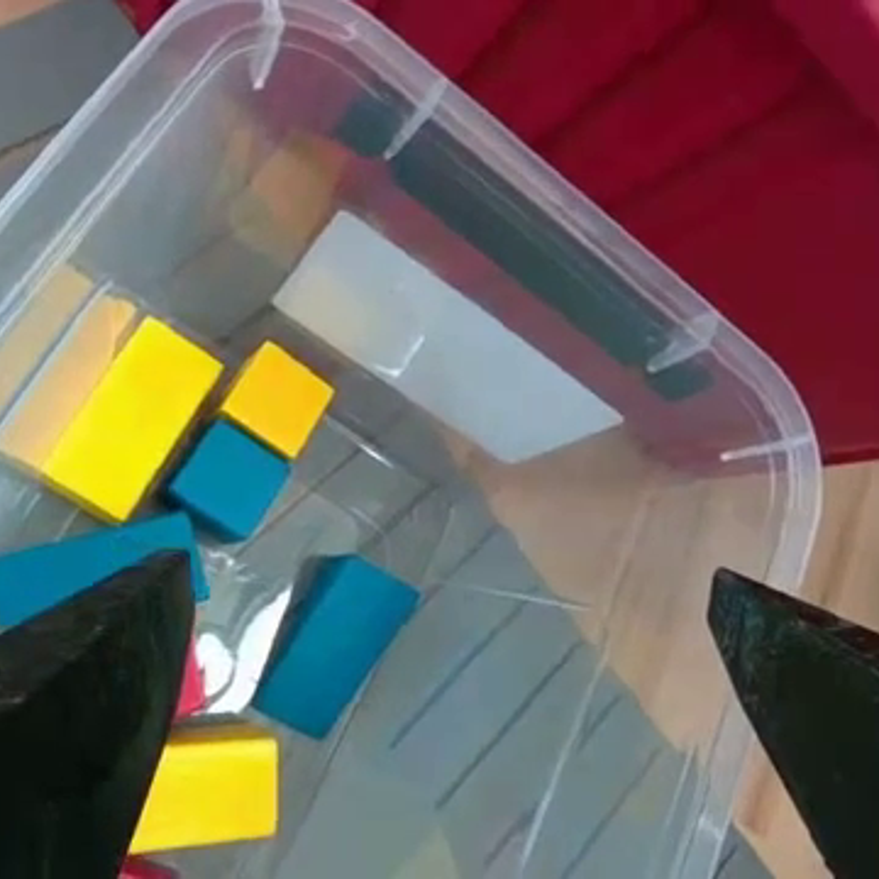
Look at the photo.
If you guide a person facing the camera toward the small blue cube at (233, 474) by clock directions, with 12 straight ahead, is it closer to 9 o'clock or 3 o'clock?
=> 3 o'clock.
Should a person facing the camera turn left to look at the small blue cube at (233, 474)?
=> No.
